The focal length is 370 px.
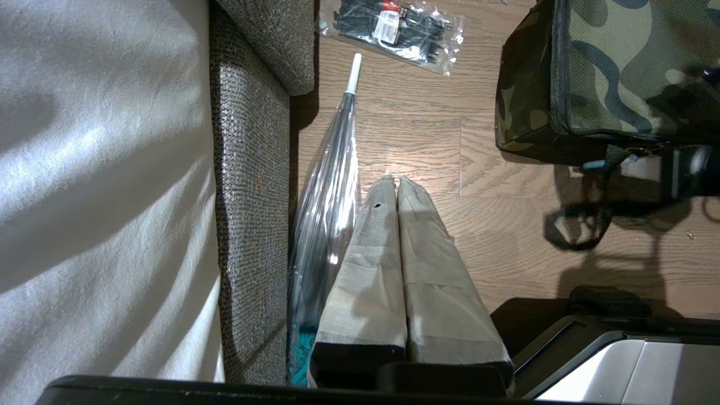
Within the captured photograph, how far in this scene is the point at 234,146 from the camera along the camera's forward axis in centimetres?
29.5

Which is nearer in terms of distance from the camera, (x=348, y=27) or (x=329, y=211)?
(x=329, y=211)

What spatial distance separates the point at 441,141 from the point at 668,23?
1.000ft

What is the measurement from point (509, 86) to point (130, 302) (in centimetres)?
53.6

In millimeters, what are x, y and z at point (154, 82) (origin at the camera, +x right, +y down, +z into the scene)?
(-109, -67, 194)

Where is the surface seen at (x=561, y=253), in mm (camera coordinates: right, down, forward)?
(329, 74, 591)

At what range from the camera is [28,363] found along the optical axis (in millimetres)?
121

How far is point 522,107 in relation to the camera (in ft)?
1.613

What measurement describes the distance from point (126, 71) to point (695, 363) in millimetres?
664

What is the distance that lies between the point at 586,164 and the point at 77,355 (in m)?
0.633

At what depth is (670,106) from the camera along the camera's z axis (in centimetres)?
41.7

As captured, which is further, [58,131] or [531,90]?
[531,90]

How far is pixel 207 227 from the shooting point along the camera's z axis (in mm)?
254

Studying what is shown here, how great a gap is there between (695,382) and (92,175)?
65.9cm

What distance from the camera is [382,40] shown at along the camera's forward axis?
1.968 feet

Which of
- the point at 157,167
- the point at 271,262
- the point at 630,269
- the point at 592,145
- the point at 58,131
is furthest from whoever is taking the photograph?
the point at 630,269

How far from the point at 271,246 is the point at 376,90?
1.110ft

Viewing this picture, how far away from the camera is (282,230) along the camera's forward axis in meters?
0.447

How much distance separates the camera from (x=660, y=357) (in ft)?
1.510

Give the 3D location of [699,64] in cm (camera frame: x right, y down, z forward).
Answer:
(38.9, -16.4, 41.3)

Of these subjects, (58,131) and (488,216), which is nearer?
(58,131)

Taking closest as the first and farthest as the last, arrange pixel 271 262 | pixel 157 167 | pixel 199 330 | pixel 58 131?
pixel 58 131 → pixel 157 167 → pixel 199 330 → pixel 271 262

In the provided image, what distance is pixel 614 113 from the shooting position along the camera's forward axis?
421 mm
